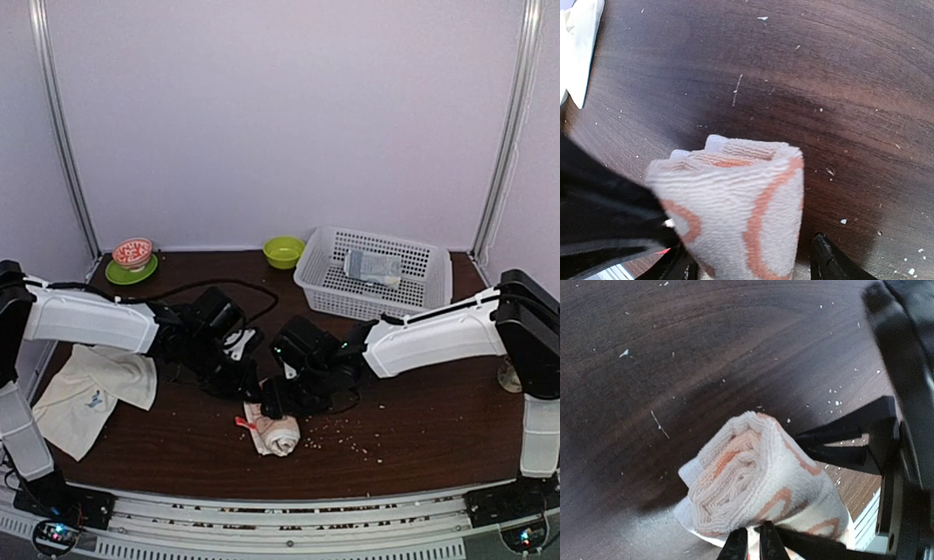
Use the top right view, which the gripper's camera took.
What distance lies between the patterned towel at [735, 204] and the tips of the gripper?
Estimated at 52 mm.

